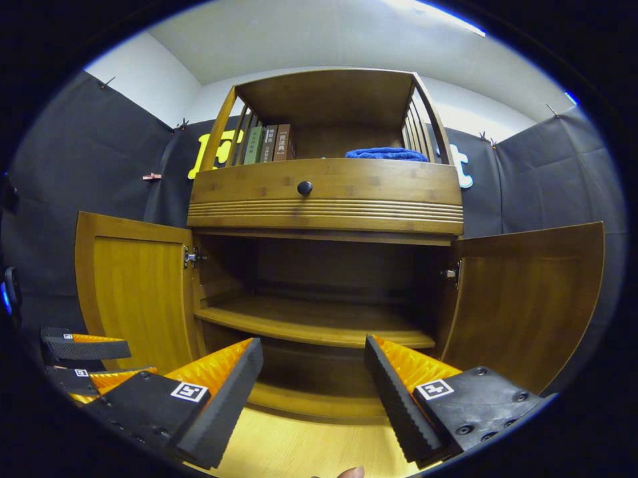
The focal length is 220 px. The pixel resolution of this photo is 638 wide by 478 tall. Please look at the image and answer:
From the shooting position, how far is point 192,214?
380 millimetres

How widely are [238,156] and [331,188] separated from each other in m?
0.414

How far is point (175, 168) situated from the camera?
0.850 m

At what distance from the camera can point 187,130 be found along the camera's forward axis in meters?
0.875

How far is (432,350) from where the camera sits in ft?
1.042

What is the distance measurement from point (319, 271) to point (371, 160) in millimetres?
509

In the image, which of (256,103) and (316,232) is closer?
(316,232)

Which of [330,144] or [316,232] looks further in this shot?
[330,144]

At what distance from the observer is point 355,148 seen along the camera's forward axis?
0.747 meters

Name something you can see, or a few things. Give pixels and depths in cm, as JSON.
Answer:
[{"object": "blue cloth", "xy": [385, 153], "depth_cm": 42.6}, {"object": "wooden shoe cabinet", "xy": [324, 198], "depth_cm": 34.1}, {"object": "inner shelf", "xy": [316, 321], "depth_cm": 46.5}]

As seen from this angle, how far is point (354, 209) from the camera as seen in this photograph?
33.1 centimetres

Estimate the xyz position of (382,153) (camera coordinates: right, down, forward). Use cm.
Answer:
(14.3, -21.6, 42.7)

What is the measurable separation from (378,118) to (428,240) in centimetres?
63.2

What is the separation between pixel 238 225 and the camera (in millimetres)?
359

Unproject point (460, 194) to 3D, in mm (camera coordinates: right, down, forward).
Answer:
(249, -89, 307)

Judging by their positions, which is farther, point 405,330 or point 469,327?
point 405,330

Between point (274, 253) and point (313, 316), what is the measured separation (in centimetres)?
35.2

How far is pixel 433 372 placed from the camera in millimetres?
76
